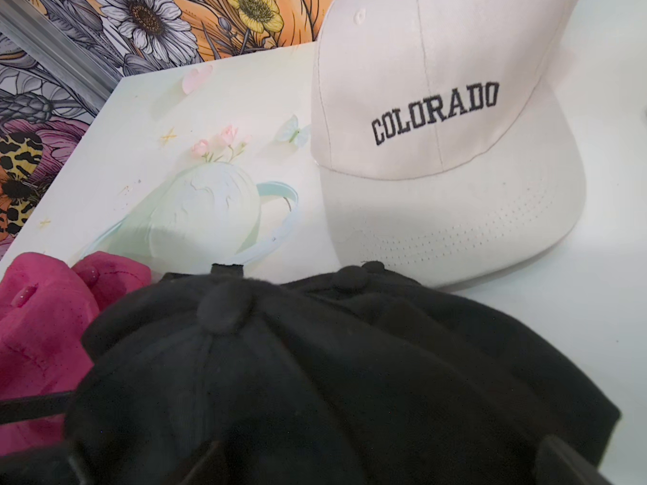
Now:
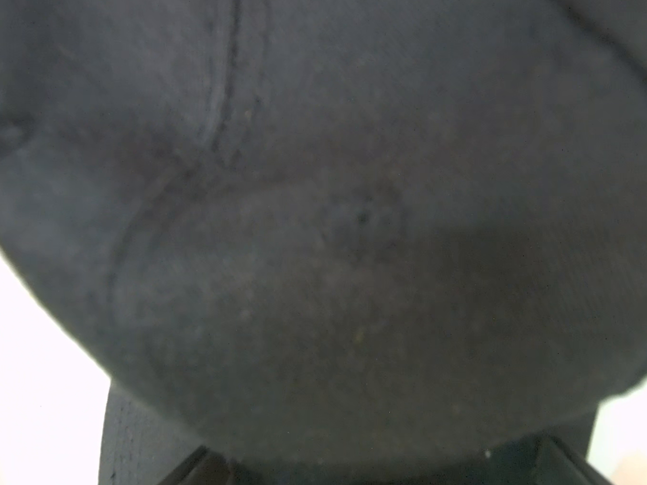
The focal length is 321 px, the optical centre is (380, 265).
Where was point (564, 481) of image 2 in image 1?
on the gripper
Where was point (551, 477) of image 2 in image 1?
on the gripper
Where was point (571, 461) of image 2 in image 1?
on the gripper
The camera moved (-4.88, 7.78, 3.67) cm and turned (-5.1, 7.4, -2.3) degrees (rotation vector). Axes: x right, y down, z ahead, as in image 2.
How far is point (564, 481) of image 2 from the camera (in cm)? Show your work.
Match in image 1: it moves with the camera, so can't triangulate
Depth: about 7.9 cm
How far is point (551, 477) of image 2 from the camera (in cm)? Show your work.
Match in image 1: it moves with the camera, so can't triangulate
Depth: about 8.5 cm
